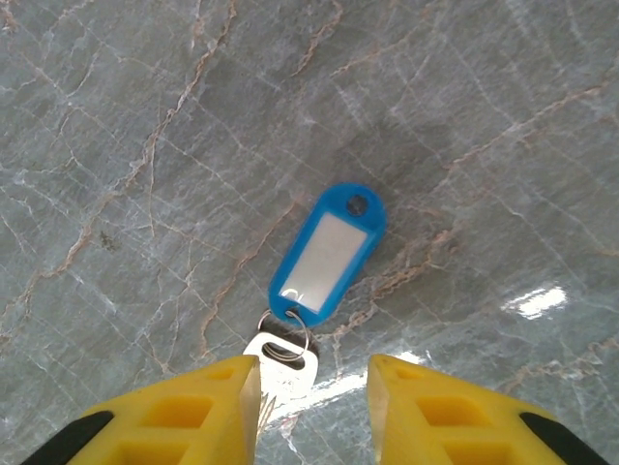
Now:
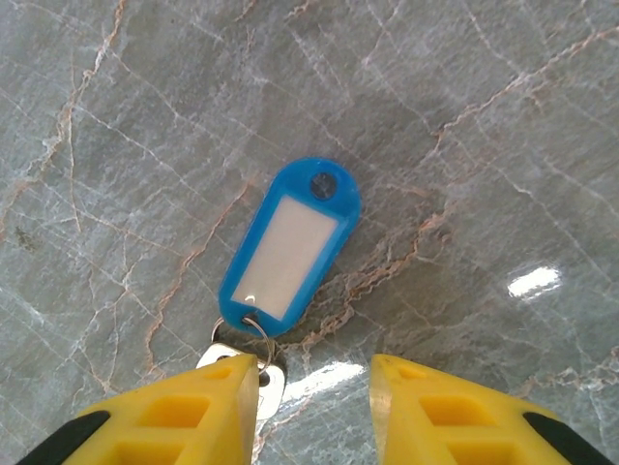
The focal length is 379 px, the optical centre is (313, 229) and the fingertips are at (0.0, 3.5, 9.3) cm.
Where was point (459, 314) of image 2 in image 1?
[464, 312]
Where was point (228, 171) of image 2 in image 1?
[280, 192]
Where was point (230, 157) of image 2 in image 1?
[282, 180]
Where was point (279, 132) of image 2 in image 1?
[322, 162]
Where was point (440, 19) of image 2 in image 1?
[452, 80]
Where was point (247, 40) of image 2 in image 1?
[300, 90]
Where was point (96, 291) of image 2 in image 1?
[162, 286]
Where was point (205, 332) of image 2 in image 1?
[252, 323]
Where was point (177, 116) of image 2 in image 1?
[241, 147]
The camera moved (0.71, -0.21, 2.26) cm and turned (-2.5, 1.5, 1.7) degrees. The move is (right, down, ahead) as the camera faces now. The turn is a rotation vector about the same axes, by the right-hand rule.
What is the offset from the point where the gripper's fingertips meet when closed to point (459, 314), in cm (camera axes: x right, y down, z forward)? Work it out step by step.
In image 1: (464, 312)
Lens distortion: small
Without the rotation = (464, 312) rotated by (2.5, -1.5, -1.7) degrees = (454, 290)
Parallax in y = 290 - 314 = -24 px
Pixels from centre = 290 - 229 = 61 px
Depth = (focal length * move down - pixels from centre * move ahead) / parallax = (379 * (-0.21) - 61 * 2.26) / (-24) = (-79.59 - 137.86) / (-24) = -217.45 / (-24) = 9.1 cm
Right of the camera = (x - centre x) * depth / focal length = (459 - 313) * 9.1 / 379 = 3.5 cm
Down from the camera = (y - centre y) * depth / focal length = (314 - 229) * 9.1 / 379 = 2.0 cm
From the fingertips = (right, down, depth) - fingertips = (3.5, 2.0, 9.1) - (0.0, 3.5, 9.3) = (3.5, -1.5, -0.2) cm
Would the fingertips close on that exact spot? maybe
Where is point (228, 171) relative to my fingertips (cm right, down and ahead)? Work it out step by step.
In image 1: (280, 192)
Lens distortion: small
Without the rotation = (280, 192) rotated by (2.5, -1.5, -1.7) degrees = (268, 176)
Parallax in x = 268 - 228 = 40 px
Pixels from centre = 268 - 313 = -45 px
Depth = (focal length * move right - pixels from centre * move ahead) / parallax = (379 * 0.71 - (-45) * 2.26) / 40 = (269.09 - (-101.7)) / 40 = 370.79 / 40 = 9.3 cm
Right of the camera = (x - centre x) * depth / focal length = (228 - 313) * 9.3 / 379 = -2.1 cm
Down from the camera = (y - centre y) * depth / focal length = (171 - 229) * 9.3 / 379 = -1.4 cm
From the fingertips = (right, down, depth) - fingertips = (-2.1, -1.4, 9.3) - (0.0, 3.5, 9.3) = (-2.1, -4.9, 0.0) cm
Would the fingertips close on that exact spot? no
